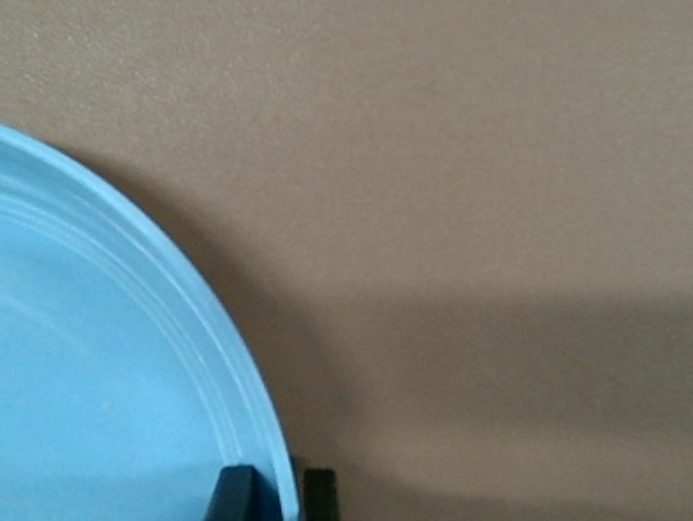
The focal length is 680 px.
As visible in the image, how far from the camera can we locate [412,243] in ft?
0.527

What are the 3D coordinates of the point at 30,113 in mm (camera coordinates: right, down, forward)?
(-76, -35, 162)

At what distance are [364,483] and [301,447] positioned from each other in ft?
0.058

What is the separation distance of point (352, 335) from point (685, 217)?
81 millimetres

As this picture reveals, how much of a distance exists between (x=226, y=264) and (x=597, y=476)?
10.2 centimetres

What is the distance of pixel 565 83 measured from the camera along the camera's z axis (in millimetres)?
157

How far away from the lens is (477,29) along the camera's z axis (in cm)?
15.6

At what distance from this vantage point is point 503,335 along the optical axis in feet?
0.530

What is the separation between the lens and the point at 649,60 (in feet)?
0.510

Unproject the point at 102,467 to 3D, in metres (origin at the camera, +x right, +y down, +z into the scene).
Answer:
(-0.059, 0.050, 0.163)

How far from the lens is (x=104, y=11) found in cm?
15.9

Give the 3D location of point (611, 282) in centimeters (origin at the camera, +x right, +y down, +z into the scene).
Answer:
(6.1, 0.5, 16.0)

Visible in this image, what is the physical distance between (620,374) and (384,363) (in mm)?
55

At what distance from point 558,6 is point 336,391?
103 millimetres

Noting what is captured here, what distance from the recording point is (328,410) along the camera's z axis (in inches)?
6.47

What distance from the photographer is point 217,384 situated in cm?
15.6

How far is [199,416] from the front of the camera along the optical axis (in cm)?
15.9

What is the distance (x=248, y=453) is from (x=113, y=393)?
0.036 meters
